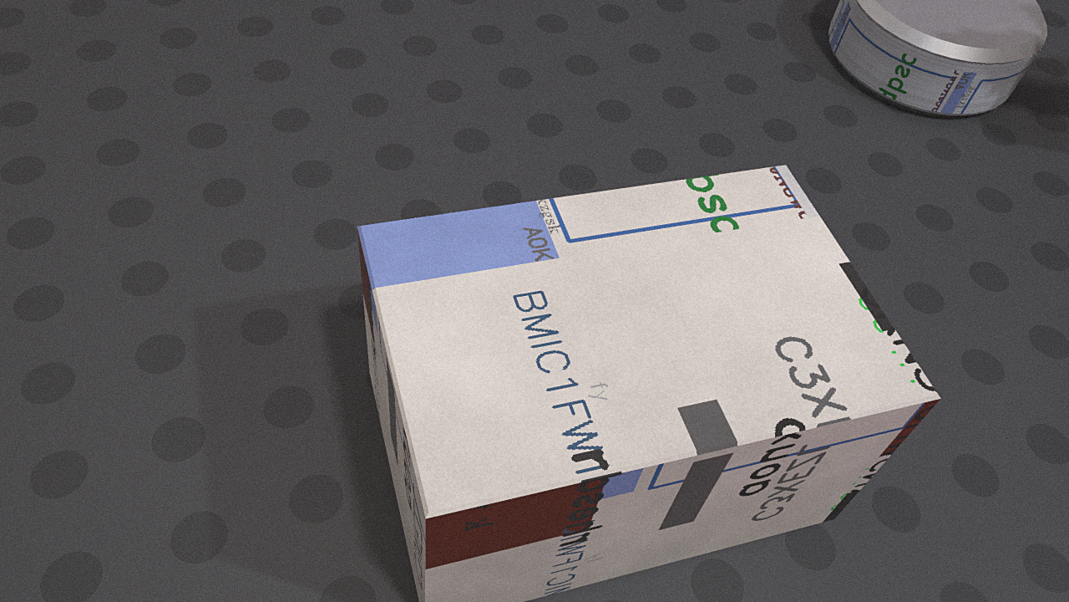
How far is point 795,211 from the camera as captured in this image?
23.2 cm

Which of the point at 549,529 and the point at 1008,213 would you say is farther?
the point at 1008,213

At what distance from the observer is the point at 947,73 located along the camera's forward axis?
35.5 cm

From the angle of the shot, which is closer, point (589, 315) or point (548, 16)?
point (589, 315)

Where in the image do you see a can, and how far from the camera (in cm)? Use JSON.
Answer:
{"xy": [938, 50], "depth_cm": 35.0}

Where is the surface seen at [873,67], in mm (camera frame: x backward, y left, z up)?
(-370, -145, 100)

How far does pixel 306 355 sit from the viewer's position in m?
0.27

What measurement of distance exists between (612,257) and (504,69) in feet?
0.58

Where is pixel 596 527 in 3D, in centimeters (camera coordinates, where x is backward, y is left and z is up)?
(-19.9, -1.4, -5.2)

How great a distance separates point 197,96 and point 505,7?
0.14m

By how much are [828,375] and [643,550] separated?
6.6cm

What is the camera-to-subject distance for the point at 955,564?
246 millimetres

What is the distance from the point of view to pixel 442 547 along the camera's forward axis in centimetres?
18.2

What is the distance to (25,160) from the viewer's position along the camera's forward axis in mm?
306

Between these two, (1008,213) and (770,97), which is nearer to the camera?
(1008,213)

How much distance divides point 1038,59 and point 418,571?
381 millimetres

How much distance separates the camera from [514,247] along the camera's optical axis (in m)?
0.21

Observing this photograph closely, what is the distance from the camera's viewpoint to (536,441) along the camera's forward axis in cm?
18.1
